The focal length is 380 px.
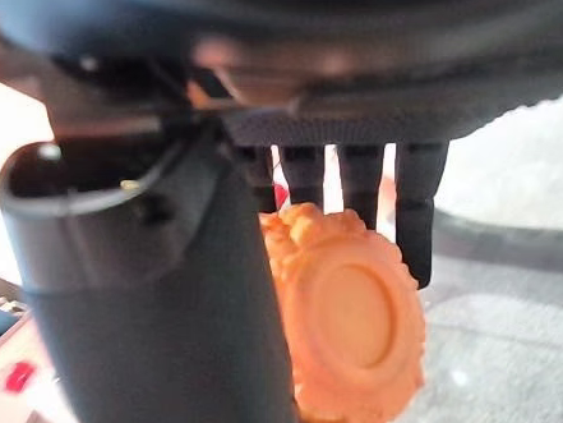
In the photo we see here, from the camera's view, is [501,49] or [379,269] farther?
[379,269]

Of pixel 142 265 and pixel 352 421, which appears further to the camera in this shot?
pixel 352 421

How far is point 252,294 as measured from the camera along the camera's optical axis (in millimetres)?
55

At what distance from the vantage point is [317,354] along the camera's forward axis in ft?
0.297

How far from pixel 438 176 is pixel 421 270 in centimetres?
3.5

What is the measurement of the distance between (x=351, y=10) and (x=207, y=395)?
0.172 ft

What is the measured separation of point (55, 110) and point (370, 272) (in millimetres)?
78

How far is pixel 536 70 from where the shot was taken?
5.2 centimetres

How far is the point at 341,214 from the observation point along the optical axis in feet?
0.350

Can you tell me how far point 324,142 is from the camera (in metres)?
0.078

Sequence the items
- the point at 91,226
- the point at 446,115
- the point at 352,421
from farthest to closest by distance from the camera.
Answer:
the point at 352,421 > the point at 446,115 > the point at 91,226

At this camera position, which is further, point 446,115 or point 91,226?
point 446,115

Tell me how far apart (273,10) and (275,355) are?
0.048 metres

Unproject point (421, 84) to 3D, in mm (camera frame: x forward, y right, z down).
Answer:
(55, 20, -18)

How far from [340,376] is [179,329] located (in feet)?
0.191

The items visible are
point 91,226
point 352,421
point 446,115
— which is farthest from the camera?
point 352,421

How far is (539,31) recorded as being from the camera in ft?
0.161

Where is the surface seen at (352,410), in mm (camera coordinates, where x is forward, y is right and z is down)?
(91, 18, 50)

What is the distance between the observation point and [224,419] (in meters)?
0.053

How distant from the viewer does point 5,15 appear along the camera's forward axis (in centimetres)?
4.7

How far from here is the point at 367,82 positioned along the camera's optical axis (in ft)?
0.179

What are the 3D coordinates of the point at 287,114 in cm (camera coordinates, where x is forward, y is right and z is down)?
(6.1, 0.1, -1.5)
